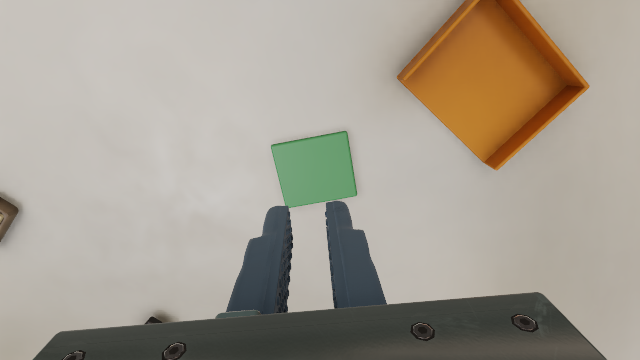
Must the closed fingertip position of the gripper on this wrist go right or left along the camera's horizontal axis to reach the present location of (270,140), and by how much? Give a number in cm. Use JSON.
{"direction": "left", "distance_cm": 3.3}

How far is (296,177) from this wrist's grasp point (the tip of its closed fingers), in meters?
0.099

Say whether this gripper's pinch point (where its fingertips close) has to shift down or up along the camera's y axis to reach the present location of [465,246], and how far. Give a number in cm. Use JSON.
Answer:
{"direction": "down", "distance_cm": 3.8}

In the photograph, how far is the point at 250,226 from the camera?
0.277 meters

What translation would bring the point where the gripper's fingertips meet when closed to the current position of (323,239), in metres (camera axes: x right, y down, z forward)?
(0.009, 0.031, 0.120)

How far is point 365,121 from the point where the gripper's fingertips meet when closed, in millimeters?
114

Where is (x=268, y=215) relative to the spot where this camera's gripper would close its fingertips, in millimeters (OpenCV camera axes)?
(-18, -4, -13)

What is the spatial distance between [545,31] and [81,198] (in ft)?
1.224

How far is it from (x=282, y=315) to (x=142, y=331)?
31 mm

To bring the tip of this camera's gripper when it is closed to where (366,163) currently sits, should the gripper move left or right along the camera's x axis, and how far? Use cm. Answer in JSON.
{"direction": "right", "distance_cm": 4.2}

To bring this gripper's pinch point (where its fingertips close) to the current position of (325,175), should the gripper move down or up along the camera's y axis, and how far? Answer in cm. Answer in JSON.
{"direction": "up", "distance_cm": 2.4}

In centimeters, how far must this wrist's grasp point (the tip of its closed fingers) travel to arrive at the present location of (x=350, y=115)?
11.1

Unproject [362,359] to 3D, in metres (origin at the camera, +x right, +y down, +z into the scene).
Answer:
(0.008, 0.034, 0.061)

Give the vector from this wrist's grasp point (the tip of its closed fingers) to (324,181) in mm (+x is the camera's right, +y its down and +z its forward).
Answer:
(9, -19, 97)

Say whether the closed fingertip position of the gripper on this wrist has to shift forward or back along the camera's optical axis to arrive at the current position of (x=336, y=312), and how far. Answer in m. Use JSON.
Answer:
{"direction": "back", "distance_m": 0.090}

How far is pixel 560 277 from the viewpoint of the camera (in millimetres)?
299

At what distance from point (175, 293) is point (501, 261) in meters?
0.298

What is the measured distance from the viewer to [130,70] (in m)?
0.232

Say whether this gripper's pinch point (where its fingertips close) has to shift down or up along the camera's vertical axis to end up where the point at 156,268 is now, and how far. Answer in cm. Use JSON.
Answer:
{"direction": "down", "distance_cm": 5.9}

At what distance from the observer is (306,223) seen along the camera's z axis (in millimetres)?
277
